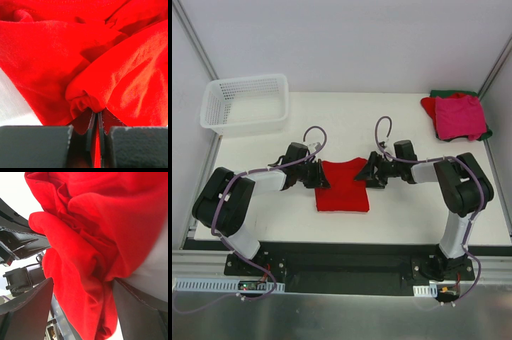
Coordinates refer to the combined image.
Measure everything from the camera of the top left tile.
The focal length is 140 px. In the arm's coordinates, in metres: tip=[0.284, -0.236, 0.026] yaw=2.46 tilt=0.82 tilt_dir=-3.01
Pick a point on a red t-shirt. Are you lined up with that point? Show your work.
Red t-shirt: at (125, 70)
Where the gripper would land if it went straight down: (94, 100)
Error right in the image ≈ 0.018 m
Error up in the image ≈ 0.037 m
Image right, in the arm's axes = (cos(yaw), sin(yaw)) = (cos(2.46), sin(2.46)) = (-0.777, 0.630)
Image up, in the arm's axes = (-sin(yaw), cos(yaw)) = (-0.630, -0.777)
Move = error right * image right + error up * image up = 0.018 * (-0.777, 0.630) + 0.037 * (-0.630, -0.777) = (-0.037, -0.017) m
Goal = tip + move = (0.284, -0.236) + (-0.037, -0.017) = (0.247, -0.253) m
Distance to move = sqrt((-0.037)^2 + (-0.017)^2) = 0.041 m
Lined up (within 0.02 m)? 0.041 >= 0.02, so no
